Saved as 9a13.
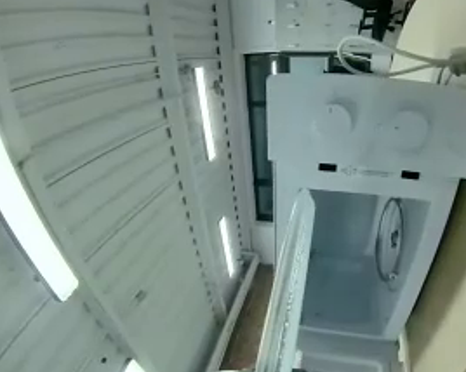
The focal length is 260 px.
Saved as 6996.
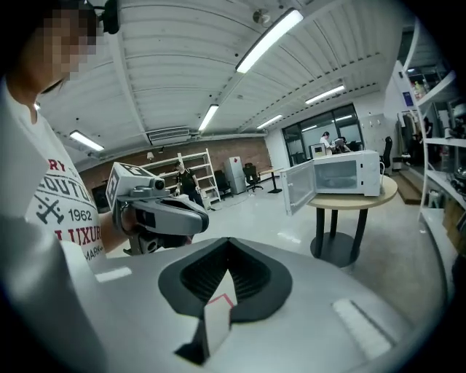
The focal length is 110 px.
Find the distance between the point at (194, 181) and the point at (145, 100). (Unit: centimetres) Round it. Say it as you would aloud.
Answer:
two hundred twenty-six centimetres
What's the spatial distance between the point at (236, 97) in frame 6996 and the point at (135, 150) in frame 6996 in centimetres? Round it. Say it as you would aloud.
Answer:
three hundred eighty-five centimetres
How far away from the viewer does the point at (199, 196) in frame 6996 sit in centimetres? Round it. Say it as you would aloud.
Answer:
two hundred ninety centimetres
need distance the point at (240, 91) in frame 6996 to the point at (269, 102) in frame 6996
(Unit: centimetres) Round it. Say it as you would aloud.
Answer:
one hundred thirty-five centimetres
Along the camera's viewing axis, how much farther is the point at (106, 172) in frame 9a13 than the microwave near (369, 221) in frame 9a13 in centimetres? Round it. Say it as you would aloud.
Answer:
one hundred ninety-three centimetres
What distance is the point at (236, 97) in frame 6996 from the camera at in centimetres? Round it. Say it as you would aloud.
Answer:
two hundred fifty-five centimetres
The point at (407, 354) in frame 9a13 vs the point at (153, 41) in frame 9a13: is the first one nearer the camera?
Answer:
yep
